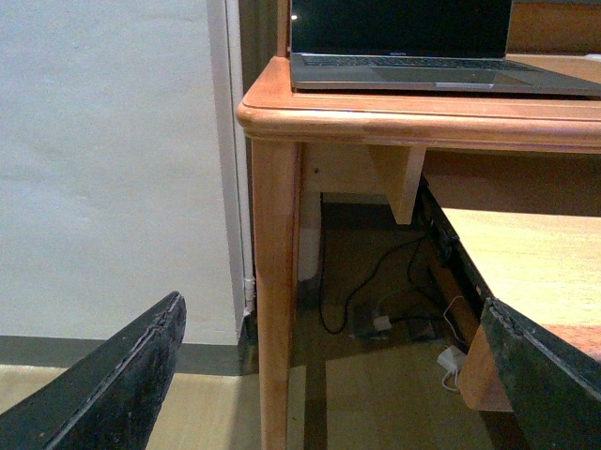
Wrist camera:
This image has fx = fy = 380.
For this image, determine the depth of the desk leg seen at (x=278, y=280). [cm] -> around 39.3 cm
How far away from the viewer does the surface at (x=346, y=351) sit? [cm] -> around 102.5 cm
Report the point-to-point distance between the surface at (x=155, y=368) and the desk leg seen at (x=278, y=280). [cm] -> around 31.1 cm
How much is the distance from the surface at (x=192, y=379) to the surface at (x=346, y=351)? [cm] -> around 40.7 cm
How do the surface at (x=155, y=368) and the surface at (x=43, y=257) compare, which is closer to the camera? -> the surface at (x=155, y=368)
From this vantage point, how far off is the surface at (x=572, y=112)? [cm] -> around 30.3 cm
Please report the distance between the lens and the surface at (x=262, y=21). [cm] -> around 67.3 cm
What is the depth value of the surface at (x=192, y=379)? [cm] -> around 91.4 cm
